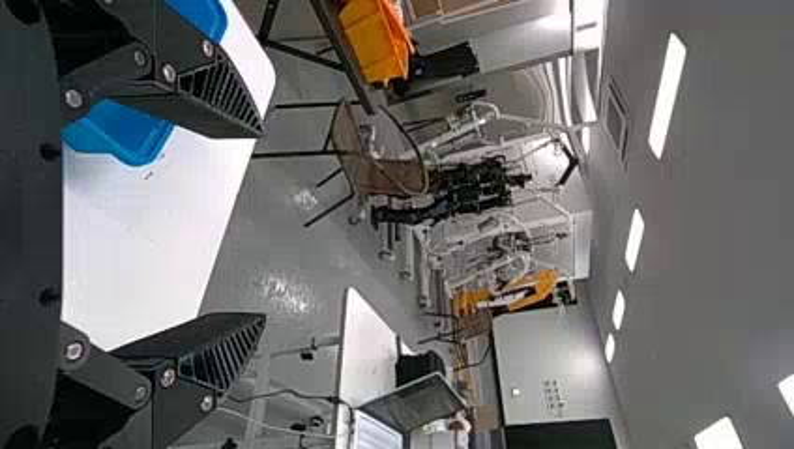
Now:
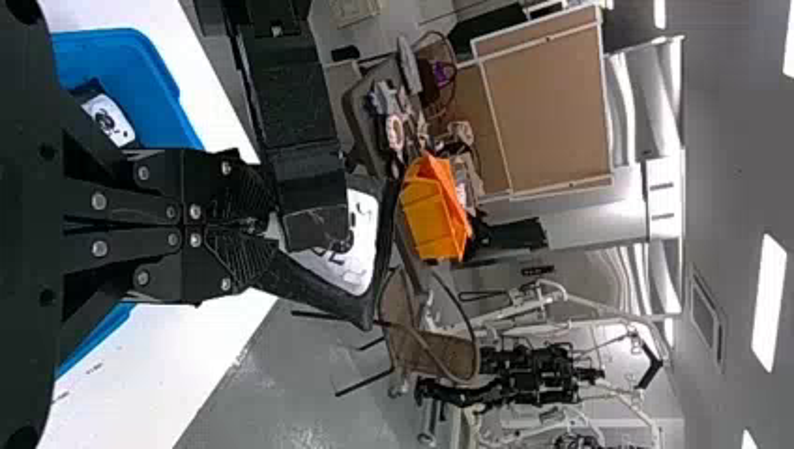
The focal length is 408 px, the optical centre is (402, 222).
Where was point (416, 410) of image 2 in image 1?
[375, 233]
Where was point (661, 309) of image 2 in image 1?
[580, 119]
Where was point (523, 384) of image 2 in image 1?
[465, 196]
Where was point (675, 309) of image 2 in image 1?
[591, 118]
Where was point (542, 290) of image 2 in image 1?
[476, 112]
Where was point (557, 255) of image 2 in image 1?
[488, 78]
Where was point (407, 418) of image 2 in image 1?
[368, 240]
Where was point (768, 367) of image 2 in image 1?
[658, 155]
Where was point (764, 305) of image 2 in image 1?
[662, 102]
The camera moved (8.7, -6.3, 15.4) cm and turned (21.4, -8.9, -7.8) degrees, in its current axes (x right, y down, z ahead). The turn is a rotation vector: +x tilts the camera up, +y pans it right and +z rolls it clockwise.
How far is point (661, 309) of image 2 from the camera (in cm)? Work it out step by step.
Same point in image 1: (580, 119)
Lens distortion: small
Corrected for the turn = (580, 119) rotated by (-21.4, 8.9, 7.8) degrees = (662, 303)
Parallax in y = 303 - 309 = -6 px, too small to triangulate
Depth ≈ 496.0 cm
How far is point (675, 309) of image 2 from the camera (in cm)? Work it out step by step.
Same point in image 1: (591, 118)
Lens distortion: small
Corrected for the turn = (591, 118) rotated by (-21.4, 8.9, 7.8) degrees = (675, 304)
Parallax in y = 304 - 309 = -5 px, too small to triangulate
Depth ≈ 494.7 cm
